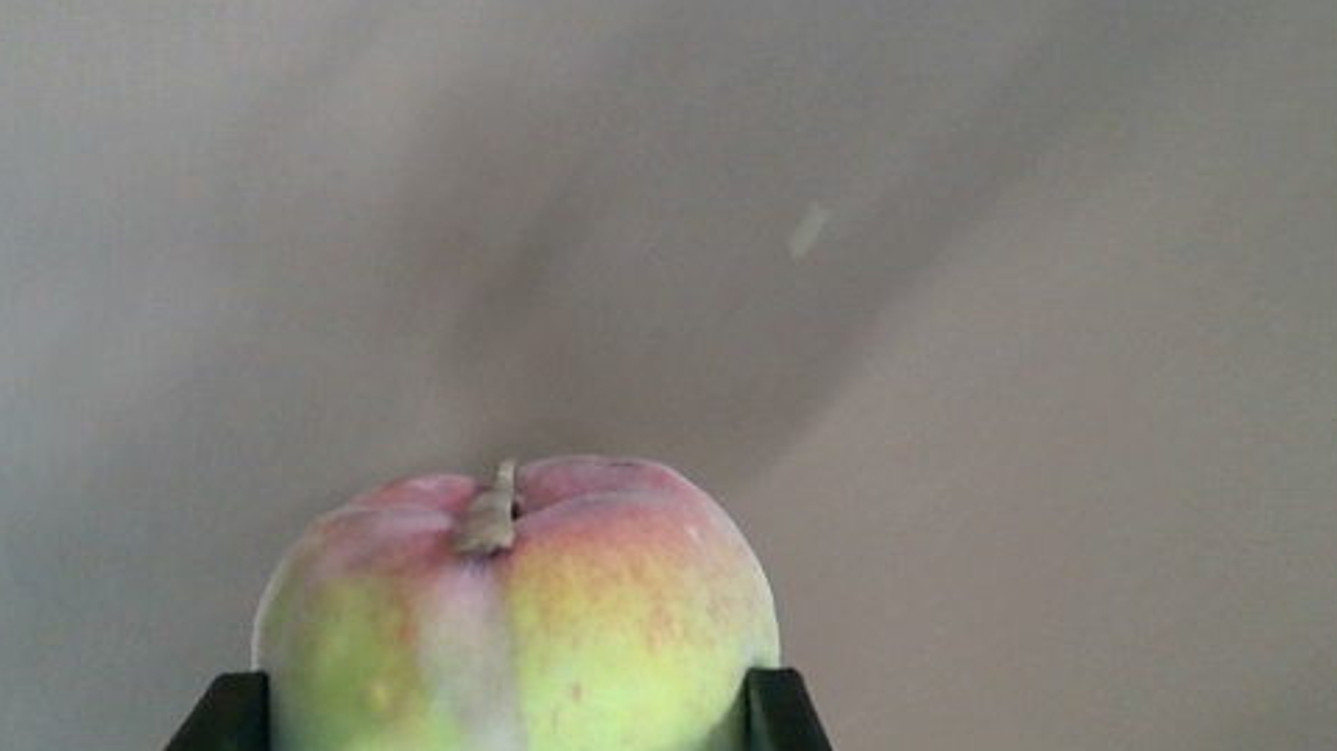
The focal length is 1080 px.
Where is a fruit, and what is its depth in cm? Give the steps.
Position in the image: (506, 665)
Edge pixels: (276, 747), (740, 683)
Span in pixels = √((740 - 276)² + (747 - 683)²) = 468 px
Real span ≈ 6.3 cm
Depth = focal length × real span / span in pixels = 1080 × 6.3 / 468 = 14.5 cm
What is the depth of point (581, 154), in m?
0.221
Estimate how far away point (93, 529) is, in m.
0.228
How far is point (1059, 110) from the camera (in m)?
0.235
